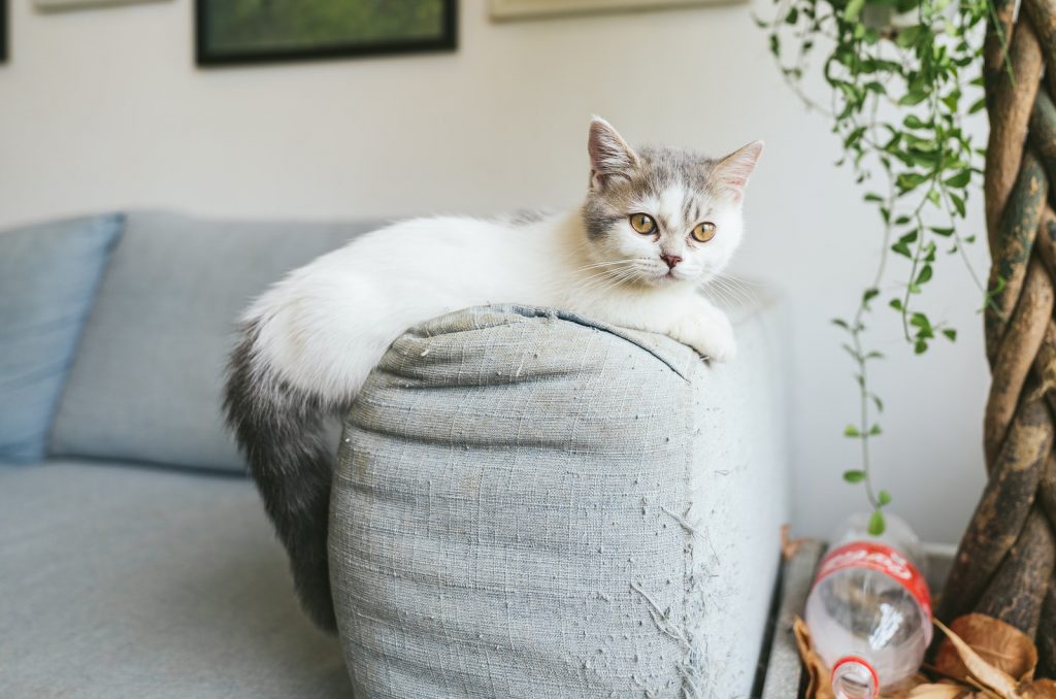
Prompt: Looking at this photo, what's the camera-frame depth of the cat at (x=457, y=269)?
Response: 77.3 cm.

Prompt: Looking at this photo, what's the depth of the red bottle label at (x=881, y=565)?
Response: 82.3 cm.

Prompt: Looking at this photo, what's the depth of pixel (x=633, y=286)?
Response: 76.3 cm.

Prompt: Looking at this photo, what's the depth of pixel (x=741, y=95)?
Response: 119.1 cm.

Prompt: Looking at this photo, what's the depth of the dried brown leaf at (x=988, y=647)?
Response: 76.6 cm.

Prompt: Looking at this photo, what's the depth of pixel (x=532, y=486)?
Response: 63.5 cm.

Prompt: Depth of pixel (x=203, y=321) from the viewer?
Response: 120.3 cm.

